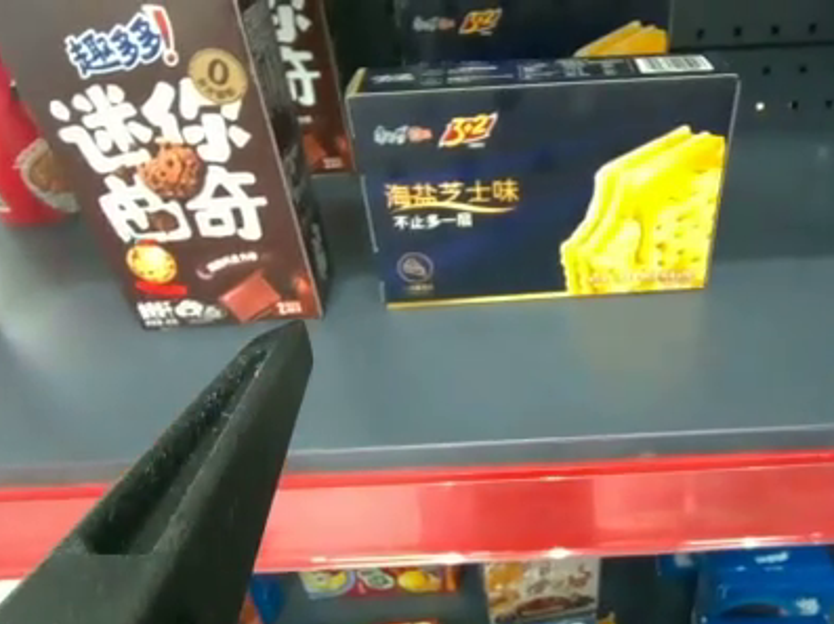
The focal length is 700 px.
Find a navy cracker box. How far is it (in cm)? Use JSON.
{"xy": [545, 188], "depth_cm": 30.1}
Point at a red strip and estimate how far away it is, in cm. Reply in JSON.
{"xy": [566, 494], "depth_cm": 26.8}
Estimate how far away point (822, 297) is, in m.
0.340
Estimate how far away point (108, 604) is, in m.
0.071
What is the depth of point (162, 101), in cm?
25.6
